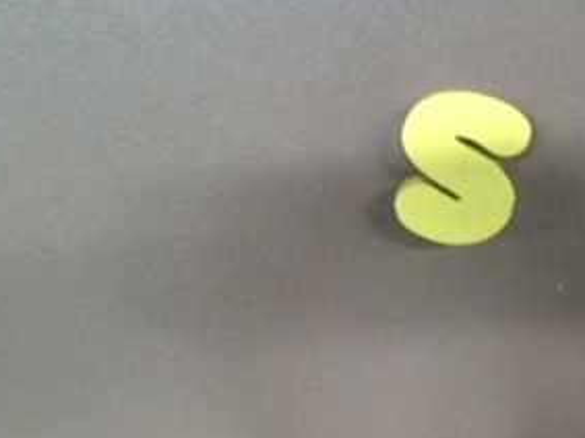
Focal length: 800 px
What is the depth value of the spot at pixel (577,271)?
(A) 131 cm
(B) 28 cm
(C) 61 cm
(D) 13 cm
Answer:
D
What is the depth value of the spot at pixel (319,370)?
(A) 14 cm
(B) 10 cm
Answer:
A
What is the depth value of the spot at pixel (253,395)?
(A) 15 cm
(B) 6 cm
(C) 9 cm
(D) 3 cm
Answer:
A
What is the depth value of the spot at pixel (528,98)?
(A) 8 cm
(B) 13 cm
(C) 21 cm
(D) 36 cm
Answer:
B
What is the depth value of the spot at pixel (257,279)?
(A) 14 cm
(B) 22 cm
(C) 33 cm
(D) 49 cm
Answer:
A
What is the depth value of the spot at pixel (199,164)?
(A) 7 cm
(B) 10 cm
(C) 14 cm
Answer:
C
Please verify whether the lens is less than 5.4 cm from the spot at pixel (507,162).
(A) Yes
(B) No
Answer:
B
